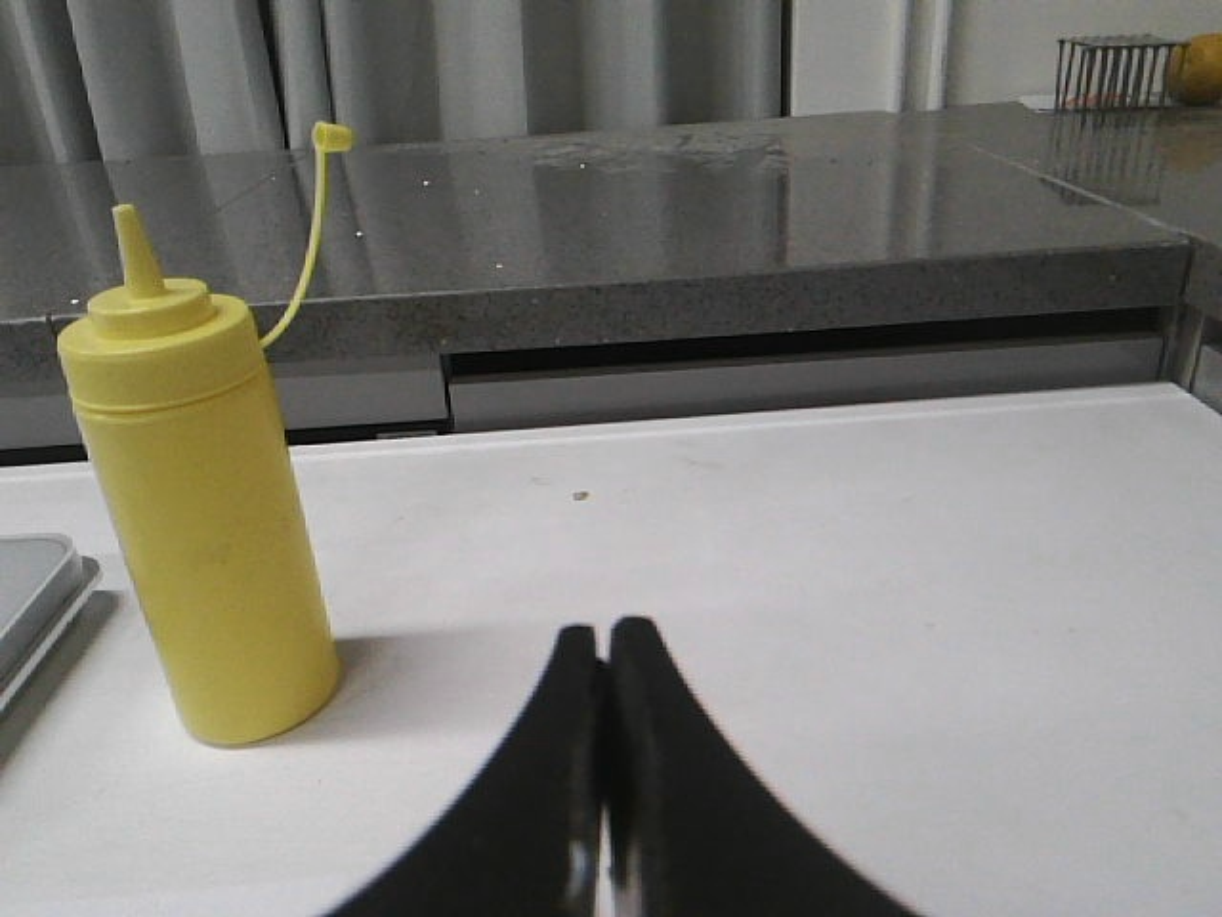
> Compute the depth of the bottle in camera coordinates. [cm]
30.7
> What length does the bottle have in cm?
20.1
